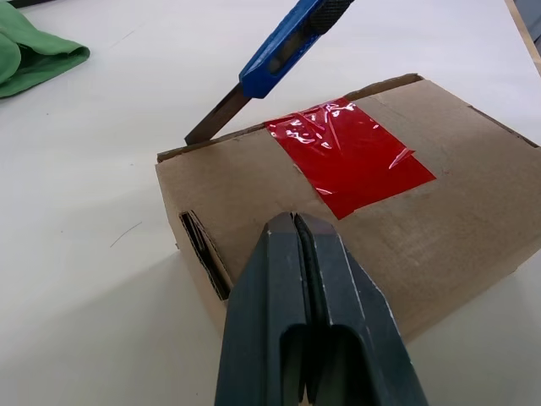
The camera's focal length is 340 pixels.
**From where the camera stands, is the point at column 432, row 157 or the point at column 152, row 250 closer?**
the point at column 432, row 157

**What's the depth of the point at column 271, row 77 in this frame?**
12.5 cm

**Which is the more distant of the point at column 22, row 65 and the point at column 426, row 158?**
the point at column 22, row 65

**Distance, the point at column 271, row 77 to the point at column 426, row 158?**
6.6 cm

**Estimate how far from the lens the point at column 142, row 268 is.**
15.4 cm

